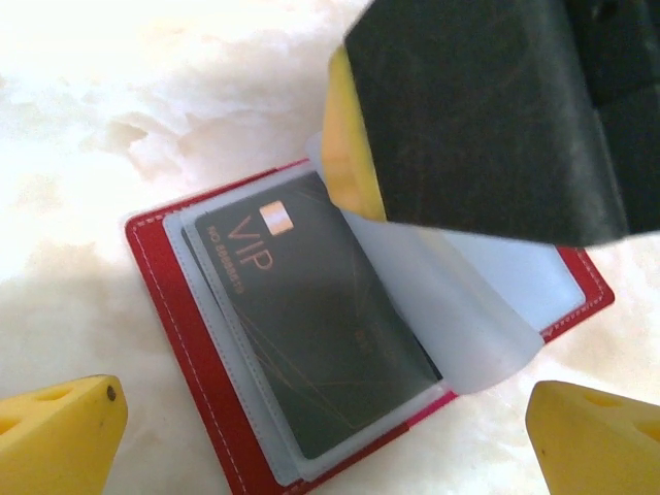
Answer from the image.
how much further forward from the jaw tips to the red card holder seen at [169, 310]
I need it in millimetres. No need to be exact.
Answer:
I'd say 43 millimeters.
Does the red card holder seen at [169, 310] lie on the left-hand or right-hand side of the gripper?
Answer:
I'd say left.
